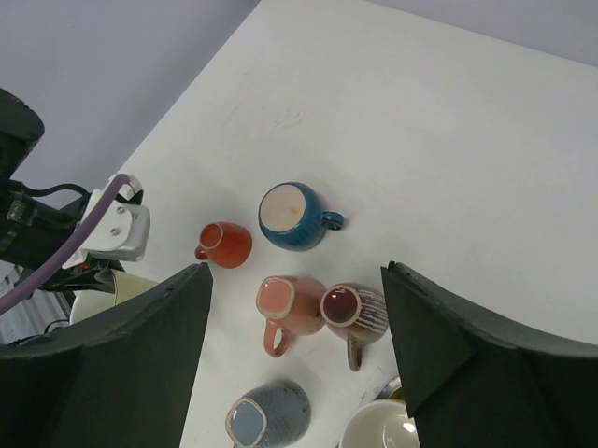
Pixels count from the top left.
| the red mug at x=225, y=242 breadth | 0.072 metres |
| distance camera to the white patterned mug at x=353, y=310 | 0.350 metres |
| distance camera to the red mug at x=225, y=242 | 0.484 metres |
